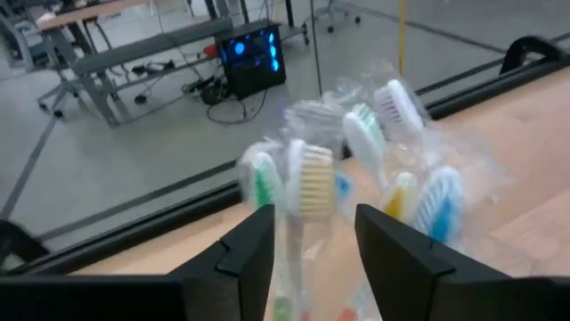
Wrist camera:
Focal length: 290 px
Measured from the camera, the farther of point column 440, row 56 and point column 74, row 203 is point column 440, row 56.
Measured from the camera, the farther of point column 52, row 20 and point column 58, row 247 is point column 52, row 20.
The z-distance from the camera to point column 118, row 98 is two hundred sixty-eight centimetres.
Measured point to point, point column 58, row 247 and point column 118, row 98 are one hundred sixty-six centimetres apart.
